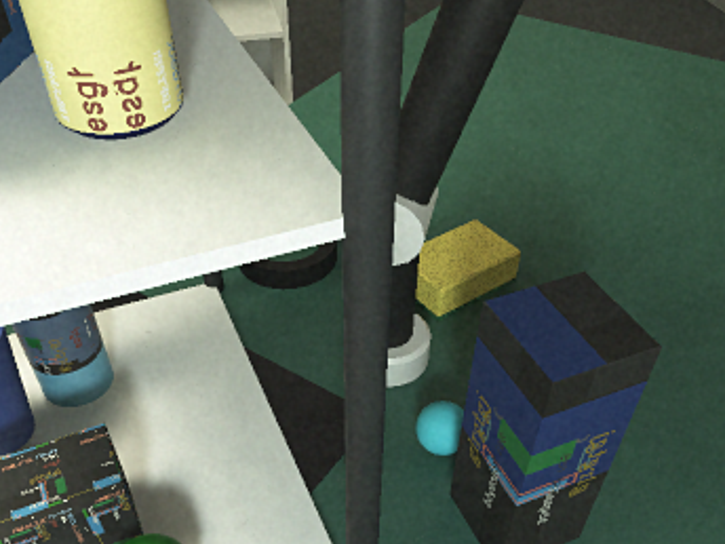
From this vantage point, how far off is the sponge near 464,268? 68.9 centimeters
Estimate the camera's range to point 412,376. 62.2 centimeters
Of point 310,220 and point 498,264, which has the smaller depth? point 310,220
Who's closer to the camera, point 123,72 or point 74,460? point 123,72
